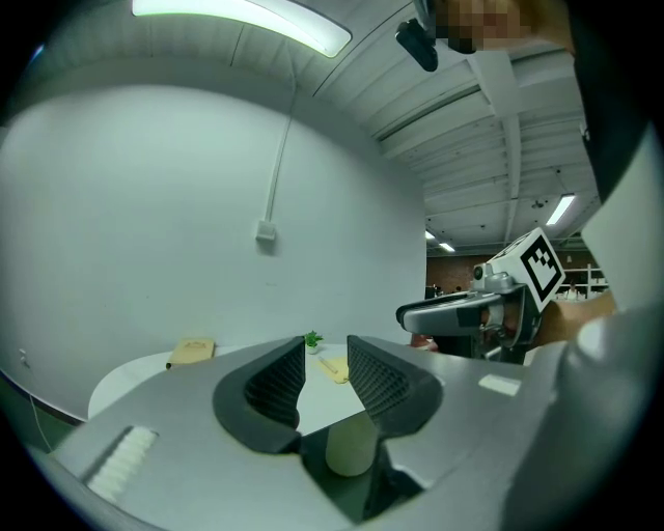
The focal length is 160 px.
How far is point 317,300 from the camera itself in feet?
3.051

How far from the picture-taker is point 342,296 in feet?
3.417

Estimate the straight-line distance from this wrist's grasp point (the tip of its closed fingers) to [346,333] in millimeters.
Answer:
1047

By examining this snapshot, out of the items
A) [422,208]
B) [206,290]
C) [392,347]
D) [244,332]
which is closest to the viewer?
[392,347]

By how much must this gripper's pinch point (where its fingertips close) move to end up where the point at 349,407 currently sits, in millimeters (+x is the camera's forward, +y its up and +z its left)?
(260, -381, -55)

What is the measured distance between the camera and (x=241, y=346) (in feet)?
2.151

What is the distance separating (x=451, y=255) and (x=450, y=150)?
4572 millimetres

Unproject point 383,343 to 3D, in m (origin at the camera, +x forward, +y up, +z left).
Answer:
(0.095, -0.054, -0.037)

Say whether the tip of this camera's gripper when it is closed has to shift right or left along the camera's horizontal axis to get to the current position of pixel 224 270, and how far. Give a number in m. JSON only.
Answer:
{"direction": "left", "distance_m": 0.487}

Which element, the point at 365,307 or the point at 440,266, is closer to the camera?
the point at 365,307

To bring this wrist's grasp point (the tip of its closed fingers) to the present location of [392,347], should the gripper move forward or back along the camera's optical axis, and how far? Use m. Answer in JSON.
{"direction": "back", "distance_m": 0.024}

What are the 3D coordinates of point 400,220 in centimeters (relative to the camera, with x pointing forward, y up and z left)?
(151.9, 45.1, -76.2)

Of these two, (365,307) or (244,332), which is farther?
(365,307)

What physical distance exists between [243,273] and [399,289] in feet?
4.532

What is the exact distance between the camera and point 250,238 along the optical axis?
0.719 metres

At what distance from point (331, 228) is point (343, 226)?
0.113m

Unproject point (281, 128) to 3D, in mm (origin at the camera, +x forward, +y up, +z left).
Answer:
(795, 870, 298)

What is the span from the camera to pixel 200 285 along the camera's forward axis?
0.583m

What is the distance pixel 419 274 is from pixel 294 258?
62.95 inches

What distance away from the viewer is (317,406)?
36.8 centimetres

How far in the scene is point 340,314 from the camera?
1.027 metres

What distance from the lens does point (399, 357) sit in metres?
0.073

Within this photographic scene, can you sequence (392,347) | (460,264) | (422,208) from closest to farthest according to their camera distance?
(392,347) < (422,208) < (460,264)

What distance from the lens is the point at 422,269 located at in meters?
1.812

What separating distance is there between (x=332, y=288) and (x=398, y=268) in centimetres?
83.0

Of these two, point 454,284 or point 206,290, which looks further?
point 454,284

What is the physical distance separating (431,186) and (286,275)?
251.6cm
